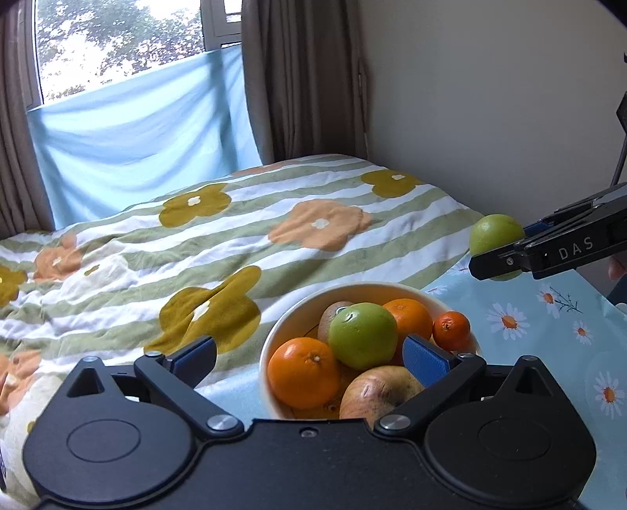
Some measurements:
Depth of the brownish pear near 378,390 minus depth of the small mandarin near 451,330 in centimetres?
I'd say -5.6 cm.

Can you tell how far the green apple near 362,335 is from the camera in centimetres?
Looks like 21.0 cm.

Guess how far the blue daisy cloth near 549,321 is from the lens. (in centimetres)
It's about 27.8 cm away.

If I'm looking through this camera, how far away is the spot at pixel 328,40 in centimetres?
It's 105.9 cm away.

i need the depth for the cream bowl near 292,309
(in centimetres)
28.7 cm or so.

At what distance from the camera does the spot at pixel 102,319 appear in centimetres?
Close to 58.5 cm.

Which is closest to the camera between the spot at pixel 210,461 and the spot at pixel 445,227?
Looks like the spot at pixel 210,461.

